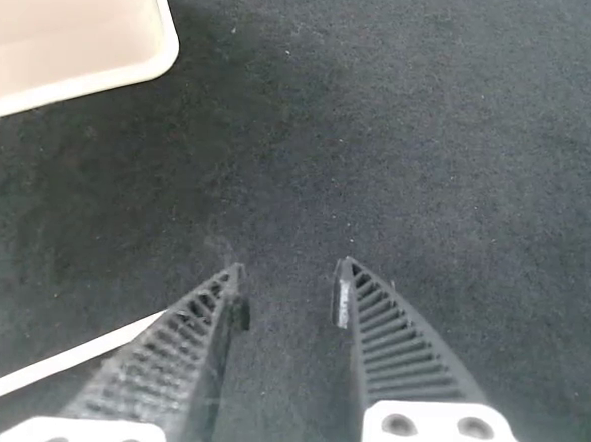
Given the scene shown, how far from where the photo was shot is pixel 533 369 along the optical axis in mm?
166

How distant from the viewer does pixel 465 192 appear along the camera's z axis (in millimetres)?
191

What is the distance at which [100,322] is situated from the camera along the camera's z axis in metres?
0.172

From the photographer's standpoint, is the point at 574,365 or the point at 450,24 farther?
the point at 450,24

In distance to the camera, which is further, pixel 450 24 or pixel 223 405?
pixel 450 24

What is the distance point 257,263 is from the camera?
18.0 centimetres

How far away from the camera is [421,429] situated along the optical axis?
80mm

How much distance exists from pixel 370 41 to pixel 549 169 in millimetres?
99

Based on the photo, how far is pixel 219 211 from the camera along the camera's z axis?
0.188 meters

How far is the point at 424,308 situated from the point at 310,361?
0.048 m

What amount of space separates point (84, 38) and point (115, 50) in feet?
0.046

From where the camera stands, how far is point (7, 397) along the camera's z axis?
162mm

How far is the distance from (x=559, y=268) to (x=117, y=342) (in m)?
0.171

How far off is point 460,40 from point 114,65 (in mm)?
161

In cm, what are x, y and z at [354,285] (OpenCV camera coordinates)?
(1.6, 1.8, 12.6)

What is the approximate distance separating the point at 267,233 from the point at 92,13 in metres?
0.111

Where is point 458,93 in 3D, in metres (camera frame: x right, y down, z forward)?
(0.074, -0.058, 0.208)

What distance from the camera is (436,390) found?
0.305ft

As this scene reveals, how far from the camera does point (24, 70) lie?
0.190 metres

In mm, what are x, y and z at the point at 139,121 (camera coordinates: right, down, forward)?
(-70, -45, 203)
